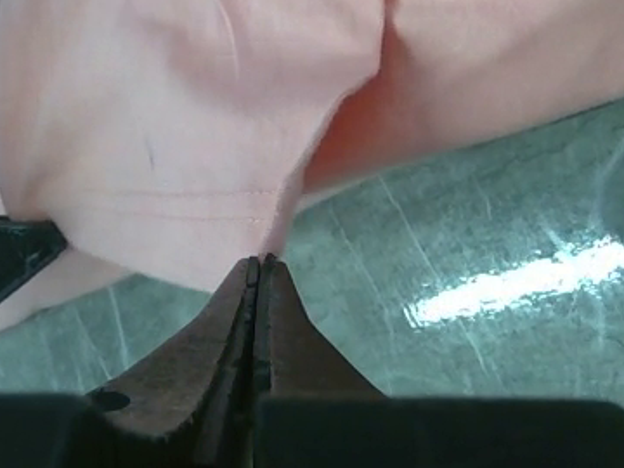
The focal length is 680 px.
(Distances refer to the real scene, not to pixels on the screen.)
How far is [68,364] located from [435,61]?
285mm

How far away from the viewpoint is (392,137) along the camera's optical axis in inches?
6.88

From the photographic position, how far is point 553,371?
18.2cm

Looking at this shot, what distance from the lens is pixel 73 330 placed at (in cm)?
35.0

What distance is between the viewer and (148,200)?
0.237 metres

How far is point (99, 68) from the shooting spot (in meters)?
0.231

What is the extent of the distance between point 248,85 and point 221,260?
6.1 centimetres

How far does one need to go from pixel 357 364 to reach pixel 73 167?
0.129 metres

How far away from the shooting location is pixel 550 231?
0.170 m

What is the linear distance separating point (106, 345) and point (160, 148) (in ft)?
0.476

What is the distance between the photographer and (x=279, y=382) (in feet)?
0.269

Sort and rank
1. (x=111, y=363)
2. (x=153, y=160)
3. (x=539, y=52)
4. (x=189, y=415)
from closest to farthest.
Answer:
(x=189, y=415), (x=539, y=52), (x=153, y=160), (x=111, y=363)

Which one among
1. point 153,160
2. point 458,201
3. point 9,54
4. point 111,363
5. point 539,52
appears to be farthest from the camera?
point 111,363

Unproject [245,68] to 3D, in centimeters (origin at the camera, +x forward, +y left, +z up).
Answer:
(19.4, 1.9, 4.8)

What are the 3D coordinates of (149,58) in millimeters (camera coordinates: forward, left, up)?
(215, 52, 57)

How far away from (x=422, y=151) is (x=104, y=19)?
123mm

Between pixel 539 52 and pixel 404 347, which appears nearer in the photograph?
pixel 539 52

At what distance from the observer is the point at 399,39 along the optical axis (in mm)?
164

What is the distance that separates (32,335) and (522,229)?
1.004 feet

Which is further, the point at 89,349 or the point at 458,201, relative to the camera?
the point at 89,349

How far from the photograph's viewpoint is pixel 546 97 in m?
0.149

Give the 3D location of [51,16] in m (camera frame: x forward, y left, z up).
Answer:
(0.245, 0.097, 0.081)

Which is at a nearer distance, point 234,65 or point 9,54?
point 234,65
